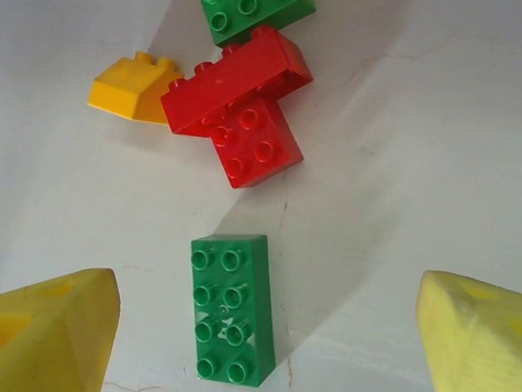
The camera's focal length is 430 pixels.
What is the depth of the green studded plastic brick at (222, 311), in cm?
19.8
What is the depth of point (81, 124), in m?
0.263
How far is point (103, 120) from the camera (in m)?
0.256
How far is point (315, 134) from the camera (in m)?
0.201
